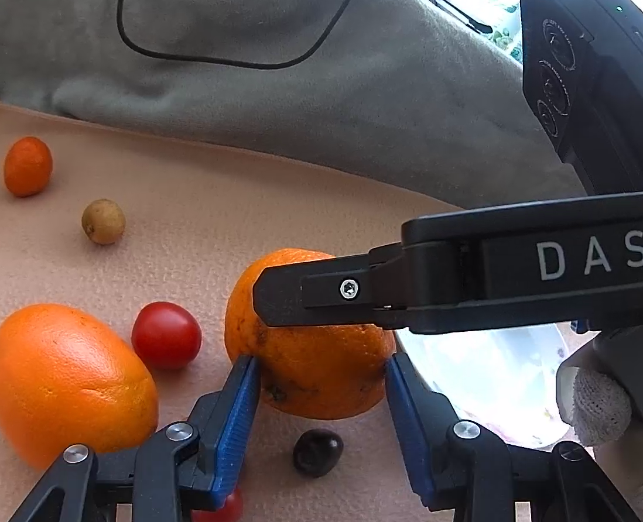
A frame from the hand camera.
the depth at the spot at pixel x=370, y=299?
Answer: approximately 83 millimeters
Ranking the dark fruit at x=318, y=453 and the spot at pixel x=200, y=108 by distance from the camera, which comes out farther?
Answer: the spot at pixel x=200, y=108
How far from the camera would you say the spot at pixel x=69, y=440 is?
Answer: approximately 80 millimeters
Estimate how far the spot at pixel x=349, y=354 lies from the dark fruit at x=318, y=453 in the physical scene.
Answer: approximately 58 millimeters
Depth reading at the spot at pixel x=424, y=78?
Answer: approximately 260 millimeters
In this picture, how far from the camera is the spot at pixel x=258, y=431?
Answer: approximately 151 millimeters
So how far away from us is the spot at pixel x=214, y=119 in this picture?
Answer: approximately 257 millimeters
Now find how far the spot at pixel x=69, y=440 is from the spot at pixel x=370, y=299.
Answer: approximately 100 millimeters
